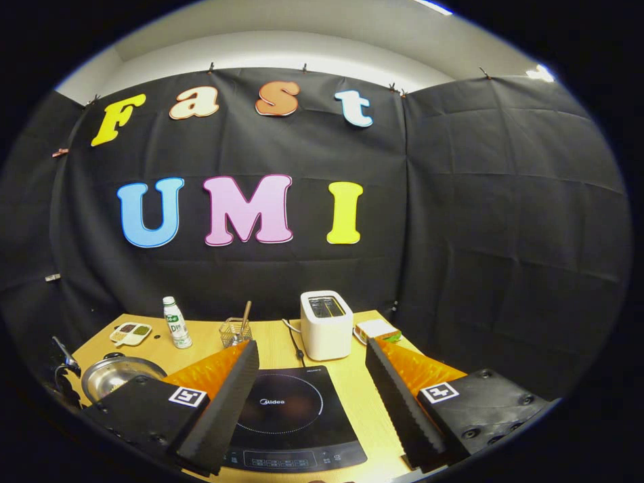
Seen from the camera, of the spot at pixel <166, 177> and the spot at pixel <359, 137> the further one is the spot at pixel <359, 137>.
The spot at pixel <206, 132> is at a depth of 74 cm.
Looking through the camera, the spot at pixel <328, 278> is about 99 cm away.
